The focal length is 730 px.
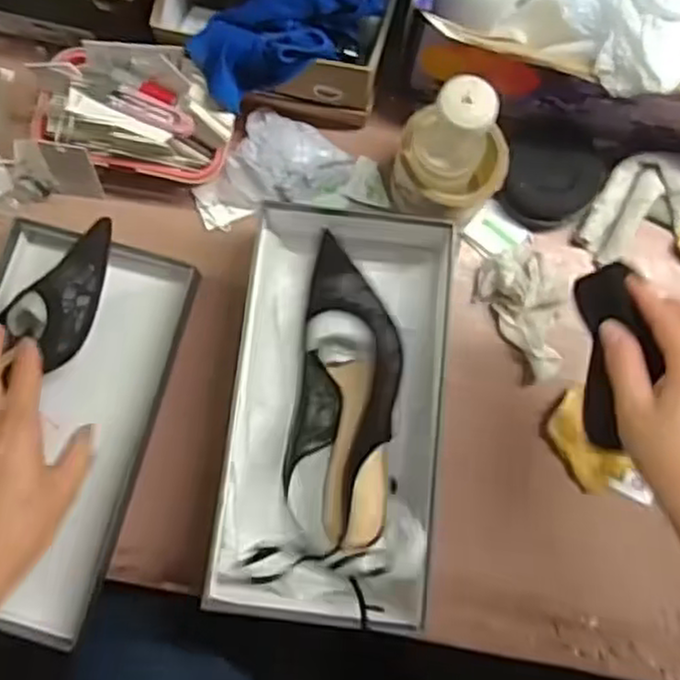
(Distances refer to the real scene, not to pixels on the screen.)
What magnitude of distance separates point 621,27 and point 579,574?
430mm

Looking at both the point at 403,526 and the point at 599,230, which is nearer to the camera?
the point at 403,526

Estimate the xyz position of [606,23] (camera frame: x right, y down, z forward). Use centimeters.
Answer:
(20.2, -24.1, 52.1)

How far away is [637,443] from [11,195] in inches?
21.33

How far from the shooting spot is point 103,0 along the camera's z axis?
548mm

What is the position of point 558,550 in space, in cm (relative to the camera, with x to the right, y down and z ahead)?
(17.9, 16.6, 63.0)

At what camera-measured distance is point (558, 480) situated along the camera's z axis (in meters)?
0.631

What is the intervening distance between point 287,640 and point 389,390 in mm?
492

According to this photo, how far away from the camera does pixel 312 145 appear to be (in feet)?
2.046

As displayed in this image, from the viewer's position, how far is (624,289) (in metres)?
0.485

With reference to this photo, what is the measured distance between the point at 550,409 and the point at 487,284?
4.61 inches

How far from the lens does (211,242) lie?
0.643 metres

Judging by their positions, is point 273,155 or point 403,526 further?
point 273,155

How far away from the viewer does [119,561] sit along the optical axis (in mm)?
621

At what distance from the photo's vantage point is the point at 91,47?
57.3 centimetres

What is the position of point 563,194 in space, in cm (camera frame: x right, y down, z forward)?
(18.8, -12.5, 59.9)

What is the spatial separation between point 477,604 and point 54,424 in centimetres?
36.6

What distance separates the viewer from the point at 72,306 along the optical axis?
0.565 metres

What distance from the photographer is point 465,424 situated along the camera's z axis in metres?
0.654

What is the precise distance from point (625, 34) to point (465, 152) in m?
0.139
